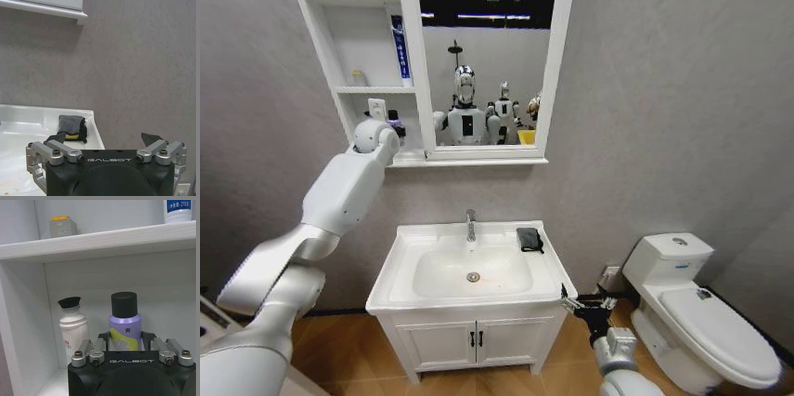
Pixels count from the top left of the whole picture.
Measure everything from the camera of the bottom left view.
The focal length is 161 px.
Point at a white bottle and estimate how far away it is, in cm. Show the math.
Location: (72, 330)
Opposite edges: (61, 332), (88, 327)
Apparent span = √((88 - 61)² + (332 - 327)²) = 27 px
Actual span ≈ 3.6 cm
Distance = focal length × actual span / apparent span = 161 × 3.6 / 27 = 21.5 cm
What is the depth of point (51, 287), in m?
0.28
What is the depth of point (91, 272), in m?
0.26
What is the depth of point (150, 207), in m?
0.23
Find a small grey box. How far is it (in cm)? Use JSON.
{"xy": [62, 227], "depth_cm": 22.4}
